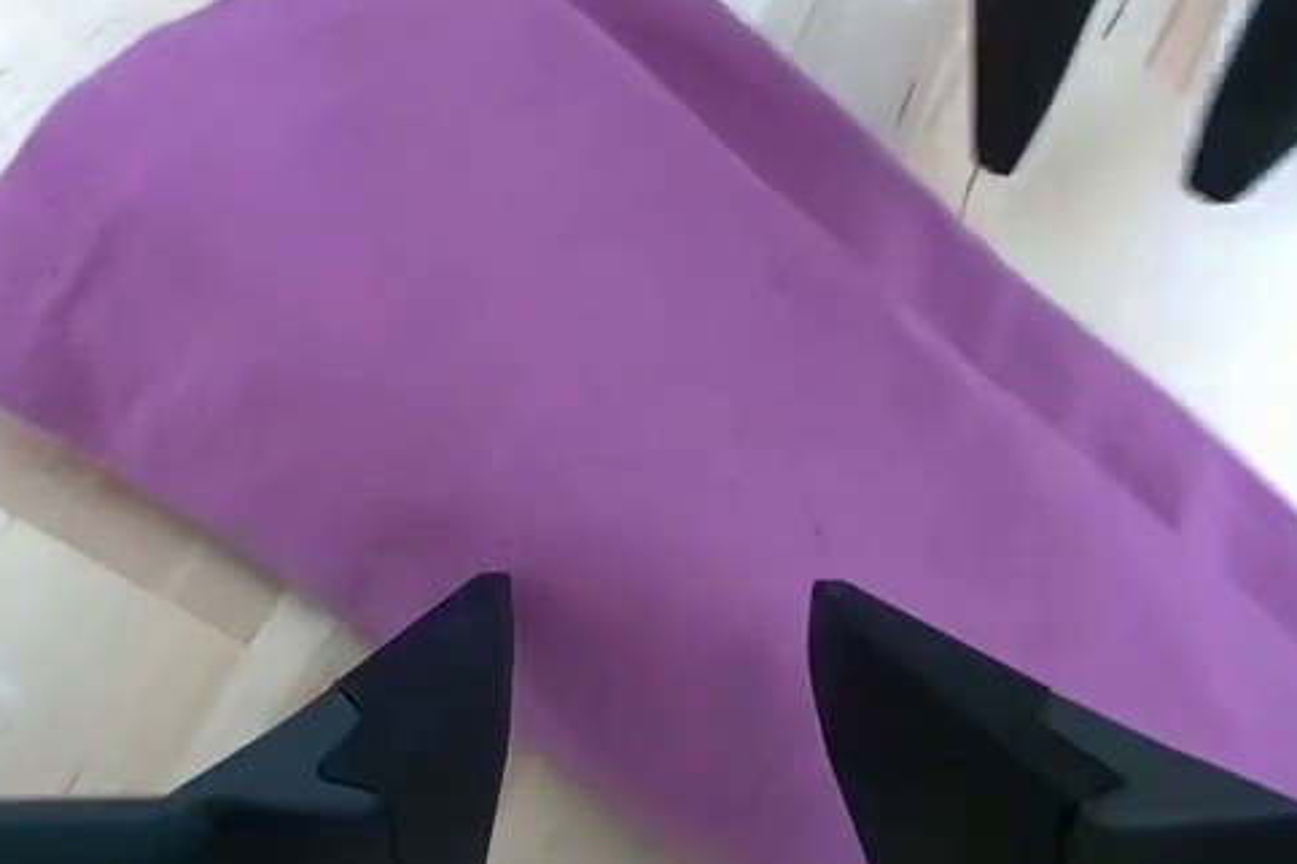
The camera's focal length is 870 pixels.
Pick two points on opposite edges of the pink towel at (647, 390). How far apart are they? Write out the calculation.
Actual size ≈ 23.3 cm
Edge pixels: (120, 59), (1281, 789)
Size in the image = √((1281 − 120)² + (789 − 59)²) = 1371 px
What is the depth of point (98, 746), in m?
0.11
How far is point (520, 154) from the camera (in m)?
0.15
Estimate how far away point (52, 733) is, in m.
0.11
